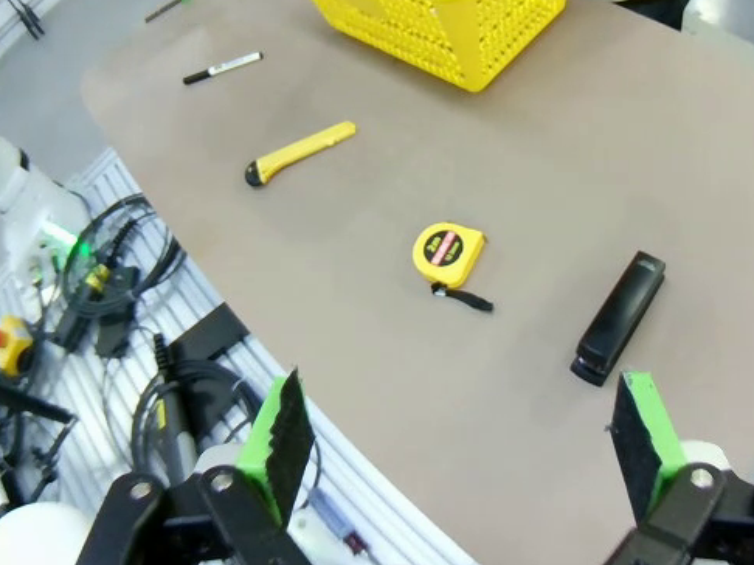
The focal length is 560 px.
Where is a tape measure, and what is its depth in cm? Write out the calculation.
Pixel: (449, 247)
Edge pixels: (446, 222), (454, 299)
Span in the image = sqrt((454 - 446)**2 + (299 - 222)**2) = 77 px
Real span ~ 7.5 cm
Distance = focal length * real span / span in the image = 560 * 7.5 / 77 = 54.5 cm
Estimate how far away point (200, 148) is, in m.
0.707
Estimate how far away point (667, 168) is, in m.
0.549
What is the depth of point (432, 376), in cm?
48.9
